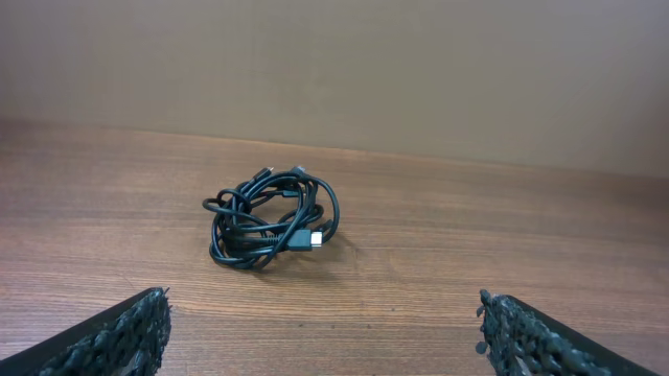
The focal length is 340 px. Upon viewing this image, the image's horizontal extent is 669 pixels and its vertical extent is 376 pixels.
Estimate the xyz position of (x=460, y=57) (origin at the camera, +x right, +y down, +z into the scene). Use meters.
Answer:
(0.210, -0.220, 0.565)

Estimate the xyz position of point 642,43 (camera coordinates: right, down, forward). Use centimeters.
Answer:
(52.4, -24.9, 57.3)

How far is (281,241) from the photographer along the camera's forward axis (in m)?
0.312

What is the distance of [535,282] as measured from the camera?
374mm

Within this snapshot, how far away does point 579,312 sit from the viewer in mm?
342

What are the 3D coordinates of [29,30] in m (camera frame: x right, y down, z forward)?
(-0.456, -0.237, 0.502)

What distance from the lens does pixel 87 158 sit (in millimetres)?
478

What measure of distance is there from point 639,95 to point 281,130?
0.661 metres

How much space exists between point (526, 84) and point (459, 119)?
0.418ft

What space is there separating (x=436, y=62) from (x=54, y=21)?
591mm

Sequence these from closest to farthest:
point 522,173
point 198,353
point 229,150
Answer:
point 198,353 → point 229,150 → point 522,173

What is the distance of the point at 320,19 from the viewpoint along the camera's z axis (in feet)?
1.711

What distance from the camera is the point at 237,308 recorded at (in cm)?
29.3

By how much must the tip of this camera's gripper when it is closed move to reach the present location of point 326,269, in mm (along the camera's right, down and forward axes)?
(-8, 50, 254)

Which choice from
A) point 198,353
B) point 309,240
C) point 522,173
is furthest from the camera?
point 522,173

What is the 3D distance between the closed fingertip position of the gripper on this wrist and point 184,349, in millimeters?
215

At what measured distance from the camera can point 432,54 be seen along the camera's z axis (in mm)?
560

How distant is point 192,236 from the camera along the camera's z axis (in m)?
0.366

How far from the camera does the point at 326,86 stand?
0.574 meters

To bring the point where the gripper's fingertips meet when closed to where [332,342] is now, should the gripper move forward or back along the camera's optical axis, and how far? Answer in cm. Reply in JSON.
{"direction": "forward", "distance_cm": 18.3}

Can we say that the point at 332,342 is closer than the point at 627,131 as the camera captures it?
Yes

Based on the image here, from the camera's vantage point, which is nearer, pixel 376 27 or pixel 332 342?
pixel 332 342

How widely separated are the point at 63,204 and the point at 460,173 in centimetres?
57.5

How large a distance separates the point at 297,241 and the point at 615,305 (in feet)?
1.132

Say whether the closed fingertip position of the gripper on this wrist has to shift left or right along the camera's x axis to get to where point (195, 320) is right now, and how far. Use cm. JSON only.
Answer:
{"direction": "left", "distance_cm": 11.4}

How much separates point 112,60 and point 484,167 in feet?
2.171

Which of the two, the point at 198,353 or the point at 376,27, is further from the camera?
the point at 376,27
